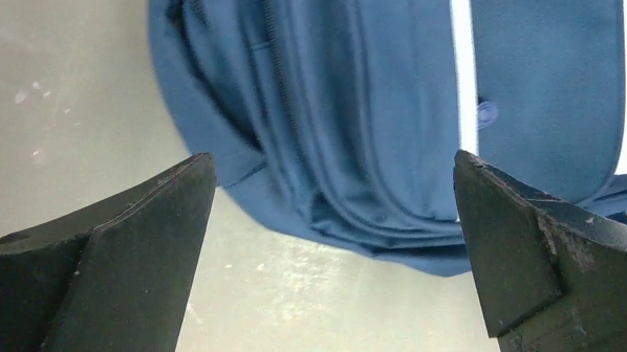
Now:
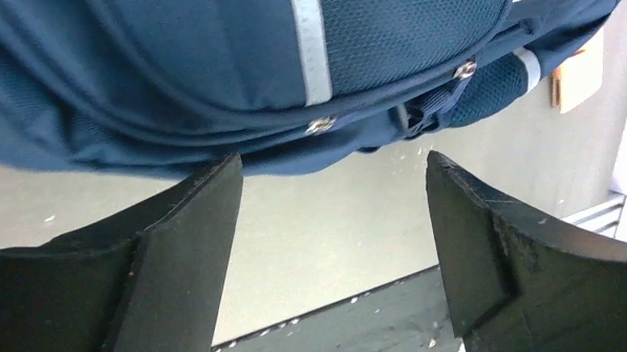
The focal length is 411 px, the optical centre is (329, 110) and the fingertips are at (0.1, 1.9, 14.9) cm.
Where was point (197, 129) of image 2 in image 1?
[385, 223]
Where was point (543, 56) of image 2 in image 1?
out of view
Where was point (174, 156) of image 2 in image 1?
[364, 238]
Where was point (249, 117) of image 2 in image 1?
[420, 222]
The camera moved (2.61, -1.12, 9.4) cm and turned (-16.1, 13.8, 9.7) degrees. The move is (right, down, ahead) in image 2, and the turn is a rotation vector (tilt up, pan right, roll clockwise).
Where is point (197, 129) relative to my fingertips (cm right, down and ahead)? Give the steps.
Match in image 1: (385, 223)
Lens distortion: small
With the camera's turn undone = (385, 223) rotated by (16.1, -13.8, -9.7) degrees = (293, 102)
Parallax in x = 293 - 197 = 96 px
Pixels from centre = 293 - 329 = -36 px
Depth = (focal length * move right - pixels from centre * move ahead) / parallax = (411 * 2.61 - (-36) * 9.4) / 96 = (1072.71 - (-338.4)) / 96 = 1411.11 / 96 = 14.7 cm
Right of the camera = (x - centre x) * depth / focal length = (197 - 329) * 14.7 / 411 = -4.7 cm
Down from the camera = (y - centre y) * depth / focal length = (129 - 110) * 14.7 / 411 = 0.7 cm
From the fingertips = (right, down, depth) - fingertips = (-4.7, 0.7, 14.7) - (0.1, 1.9, 14.9) = (-4.8, -1.2, -0.2) cm
Between the fingers? maybe
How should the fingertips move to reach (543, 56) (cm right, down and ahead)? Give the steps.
Match in image 1: out of view, so can't triangulate
Estimated depth ~ 27.1 cm
Right of the camera ~ 14.3 cm
Down from the camera ~ -3.6 cm
From the fingertips = (right, down, depth) - fingertips = (14.3, -3.6, 27.1) - (0.1, 1.9, 14.9) = (14.2, -5.5, 12.2) cm
Between the fingers? no
